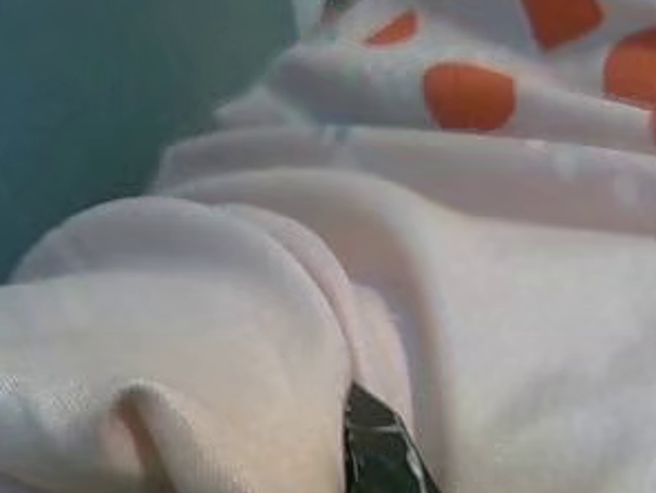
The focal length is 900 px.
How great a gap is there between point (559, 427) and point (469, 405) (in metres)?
0.010

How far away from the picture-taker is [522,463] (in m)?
0.103

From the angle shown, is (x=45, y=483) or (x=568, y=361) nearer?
(x=45, y=483)

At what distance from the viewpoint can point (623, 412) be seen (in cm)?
10.7

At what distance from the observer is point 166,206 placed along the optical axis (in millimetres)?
123

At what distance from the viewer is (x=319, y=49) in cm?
18.1

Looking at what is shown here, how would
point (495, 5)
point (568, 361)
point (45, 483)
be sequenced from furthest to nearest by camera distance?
1. point (495, 5)
2. point (568, 361)
3. point (45, 483)

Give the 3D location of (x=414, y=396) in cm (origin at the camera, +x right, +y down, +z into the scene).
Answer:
(1.1, 1.9, 11.3)

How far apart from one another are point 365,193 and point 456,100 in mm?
33

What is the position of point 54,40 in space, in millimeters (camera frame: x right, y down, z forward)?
(-141, -105, 462)

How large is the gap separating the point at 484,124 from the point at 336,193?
0.034 meters

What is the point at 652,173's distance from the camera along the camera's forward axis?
136mm

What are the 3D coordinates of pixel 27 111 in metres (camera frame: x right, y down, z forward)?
(-0.145, -0.065, 0.432)

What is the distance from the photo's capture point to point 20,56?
0.428 meters

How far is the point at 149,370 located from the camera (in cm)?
7.9

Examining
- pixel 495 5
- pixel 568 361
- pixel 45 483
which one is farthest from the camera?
pixel 495 5

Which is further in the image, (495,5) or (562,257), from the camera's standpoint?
(495,5)

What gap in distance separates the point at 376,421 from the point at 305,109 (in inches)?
3.74

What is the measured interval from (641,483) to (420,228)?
47mm

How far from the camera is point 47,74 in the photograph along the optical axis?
1.483 feet

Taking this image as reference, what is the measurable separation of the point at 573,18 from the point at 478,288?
0.065m

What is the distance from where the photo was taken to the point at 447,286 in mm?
123

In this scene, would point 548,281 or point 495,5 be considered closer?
point 548,281
